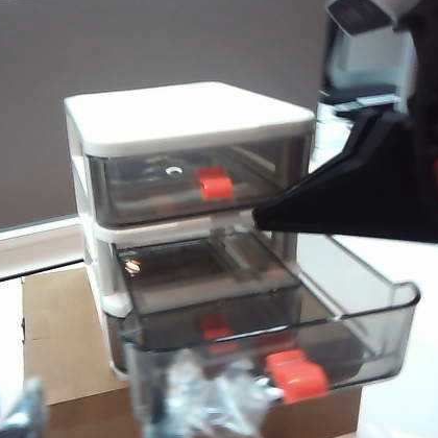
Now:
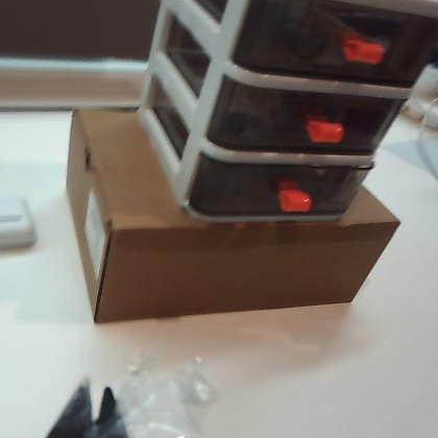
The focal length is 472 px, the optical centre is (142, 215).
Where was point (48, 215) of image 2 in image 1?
[15, 388]
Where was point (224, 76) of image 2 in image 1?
[96, 237]
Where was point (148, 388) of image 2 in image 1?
out of view
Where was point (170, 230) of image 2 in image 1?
[93, 396]
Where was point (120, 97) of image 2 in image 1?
hidden
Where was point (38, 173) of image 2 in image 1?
[12, 343]
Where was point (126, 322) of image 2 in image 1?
out of view
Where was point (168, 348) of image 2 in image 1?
out of view
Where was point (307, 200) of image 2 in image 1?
hidden
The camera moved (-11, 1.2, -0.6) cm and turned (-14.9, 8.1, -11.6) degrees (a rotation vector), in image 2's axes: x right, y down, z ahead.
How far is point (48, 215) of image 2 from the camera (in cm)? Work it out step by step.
In image 1: (15, 388)
Lens distortion: small
Without the rotation = (15, 388) rotated by (14.9, -8.1, 11.6) degrees = (-71, 229)
Disparity in x = -71 − 48 = -119 px
Pixels from centre = -71 − 142 = -213 px
Depth = (focal length × move right − pixels from centre × move ahead) / disparity = (472 × (-11) − (-213) × (-0.6)) / (-119) = (-5192 − 127.8) / (-119) = -5319.8 / (-119) = 44.7 cm
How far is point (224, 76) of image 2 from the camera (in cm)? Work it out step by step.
In image 1: (96, 237)
Lens distortion: small
Without the rotation = (96, 237) rotated by (14.9, -8.1, 11.6) degrees = (34, 95)
Disparity in x = 34 − 224 = -190 px
Pixels from centre = 34 − 142 = -108 px
Depth = (focal length × move right − pixels from centre × move ahead) / disparity = (472 × (-11) − (-108) × (-0.6)) / (-190) = (-5192 − 64.8) / (-190) = -5256.8 / (-190) = 27.7 cm
